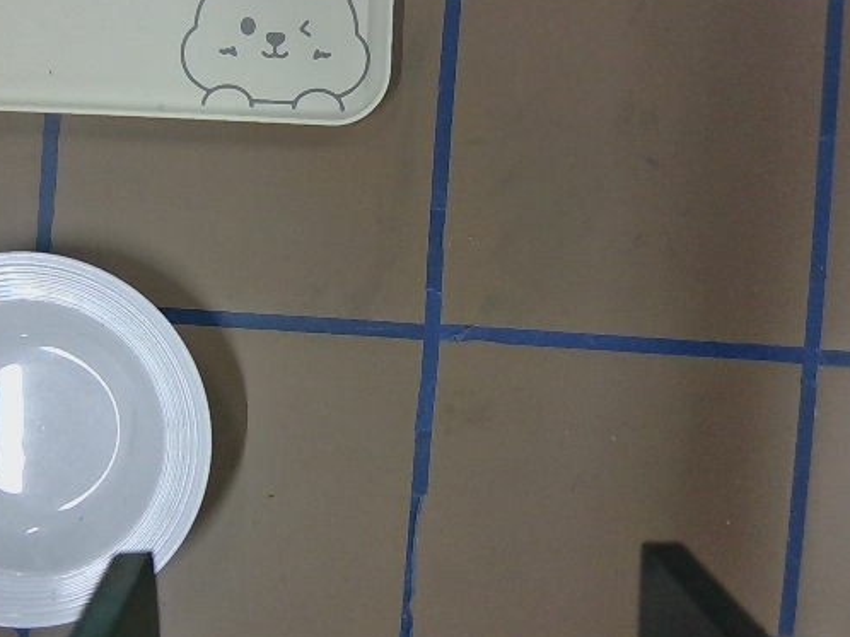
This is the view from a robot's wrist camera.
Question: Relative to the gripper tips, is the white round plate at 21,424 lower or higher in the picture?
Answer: The white round plate at 21,424 is higher in the picture.

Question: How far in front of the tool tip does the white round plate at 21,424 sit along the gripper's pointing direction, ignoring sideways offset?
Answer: Still 32.6 centimetres.

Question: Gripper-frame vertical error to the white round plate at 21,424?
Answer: Shift 6.9 centimetres down.

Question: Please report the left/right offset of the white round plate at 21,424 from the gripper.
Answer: My estimate is 20.7 centimetres to the left.

